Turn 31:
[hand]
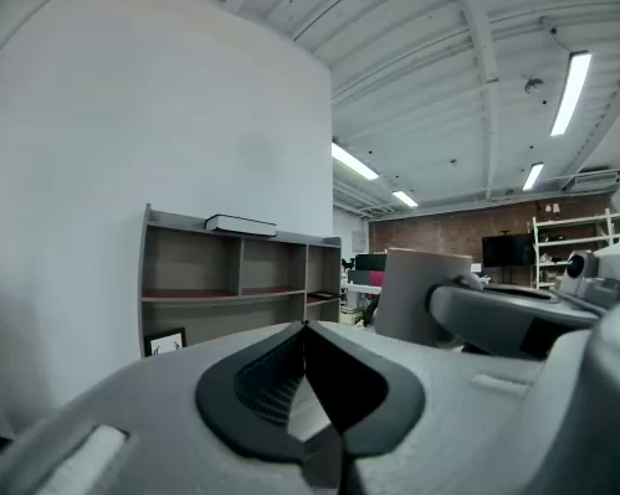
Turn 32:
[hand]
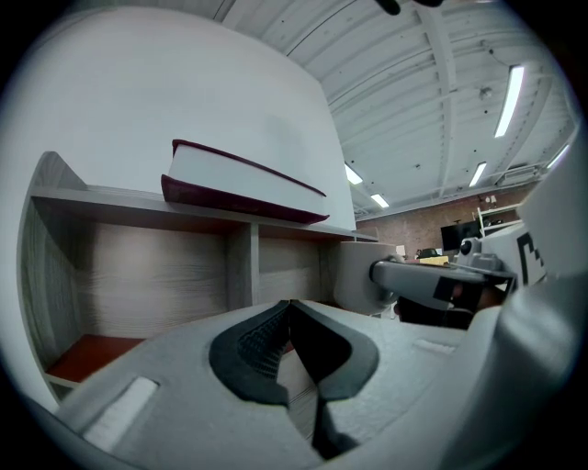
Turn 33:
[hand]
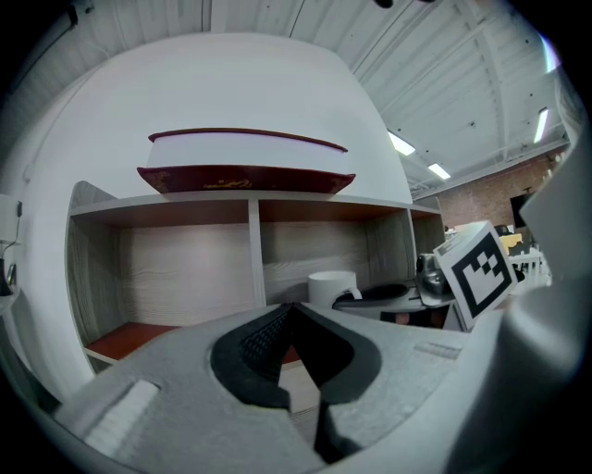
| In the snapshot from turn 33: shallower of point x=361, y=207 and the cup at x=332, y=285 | The cup at x=332, y=285. |
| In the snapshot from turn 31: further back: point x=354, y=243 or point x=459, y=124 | Point x=354, y=243. |
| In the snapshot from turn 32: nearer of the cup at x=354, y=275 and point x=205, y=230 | The cup at x=354, y=275. |
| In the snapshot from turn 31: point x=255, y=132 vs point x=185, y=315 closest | Point x=185, y=315. |
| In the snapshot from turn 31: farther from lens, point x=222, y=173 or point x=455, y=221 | Point x=455, y=221. |
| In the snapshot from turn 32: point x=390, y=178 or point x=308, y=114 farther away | Point x=390, y=178. |
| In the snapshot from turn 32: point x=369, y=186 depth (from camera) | 3.12m. |
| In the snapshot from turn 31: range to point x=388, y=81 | 1.37m. |
